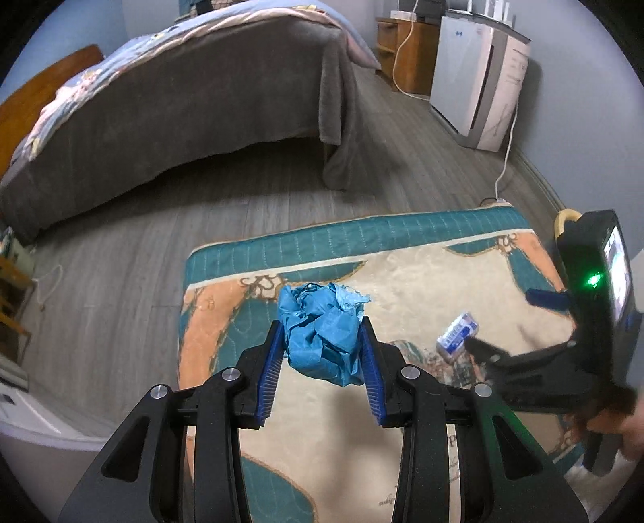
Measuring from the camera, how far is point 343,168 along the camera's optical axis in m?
0.662

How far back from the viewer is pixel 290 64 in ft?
1.396

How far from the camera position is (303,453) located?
0.179m

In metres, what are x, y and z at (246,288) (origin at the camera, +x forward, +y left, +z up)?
(0.261, 0.083, -0.025)

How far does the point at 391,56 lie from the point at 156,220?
4.963 feet

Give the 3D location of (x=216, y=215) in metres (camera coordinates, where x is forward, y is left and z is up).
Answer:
(0.657, 0.304, 0.143)

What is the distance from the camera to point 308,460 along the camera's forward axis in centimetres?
17.5

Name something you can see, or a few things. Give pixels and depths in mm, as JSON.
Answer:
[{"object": "crumpled blue paper ball", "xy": [322, 330], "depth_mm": 106}, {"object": "horse-patterned rug", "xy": [402, 278], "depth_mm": 268}, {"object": "white appliance", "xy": [479, 80], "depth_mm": 583}, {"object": "wrapper", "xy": [459, 332], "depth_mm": 225}, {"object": "grey cover", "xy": [181, 105], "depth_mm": 469}]

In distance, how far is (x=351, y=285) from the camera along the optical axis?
0.873ft

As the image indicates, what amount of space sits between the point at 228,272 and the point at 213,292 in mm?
29

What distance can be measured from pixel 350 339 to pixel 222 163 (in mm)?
882

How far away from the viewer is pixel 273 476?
164 millimetres

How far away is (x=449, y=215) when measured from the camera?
303 millimetres

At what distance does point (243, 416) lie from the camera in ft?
0.204

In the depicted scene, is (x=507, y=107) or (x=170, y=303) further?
(x=507, y=107)

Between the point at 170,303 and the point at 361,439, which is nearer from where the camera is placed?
the point at 361,439

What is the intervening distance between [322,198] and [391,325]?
502 millimetres

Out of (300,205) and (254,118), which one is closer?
(254,118)
